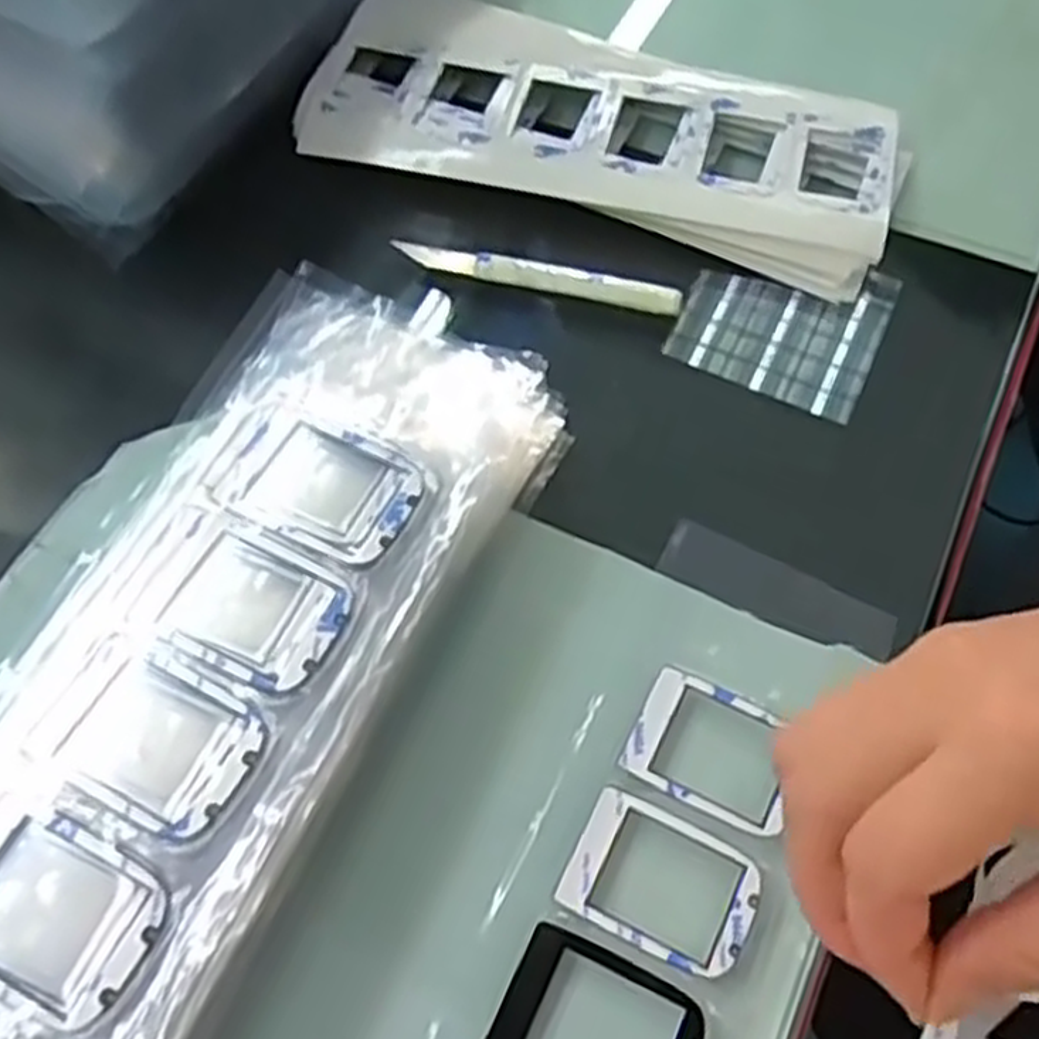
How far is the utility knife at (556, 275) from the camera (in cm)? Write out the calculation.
Opposite edges: (393, 249), (682, 304)
Real size parallel to the image plane: about 11.0 cm
Size in the image = sqrt((682 - 393)^2 + (304 - 249)^2) = 294 px
Focal length: about 1050 px
Distance from the camera = focal length * real size / size in the image = 1050 * 11.0 / 294 = 39.3 cm
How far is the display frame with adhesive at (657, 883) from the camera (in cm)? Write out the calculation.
Opposite edges: (576, 843), (750, 933)
Real size parallel to the image plane: about 5.4 cm
Size in the image = sqrt((750 - 576)^2 + (933 - 843)^2) = 196 px
Distance from the camera = focal length * real size / size in the image = 1050 * 5.4 / 196 = 28.9 cm
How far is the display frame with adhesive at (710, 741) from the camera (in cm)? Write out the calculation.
Opposite edges: (624, 745), (782, 821)
Real size parallel to the image plane: about 5.1 cm
Size in the image = sqrt((782 - 624)^2 + (821 - 745)^2) = 175 px
Distance from the camera = focal length * real size / size in the image = 1050 * 5.1 / 175 = 30.6 cm
